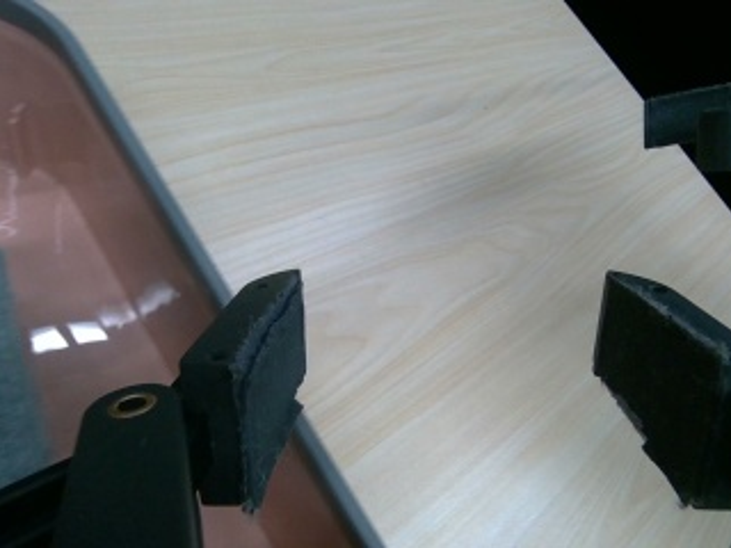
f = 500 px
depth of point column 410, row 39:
39.7cm
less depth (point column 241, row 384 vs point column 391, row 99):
Point column 241, row 384
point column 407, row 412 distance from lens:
25.8cm
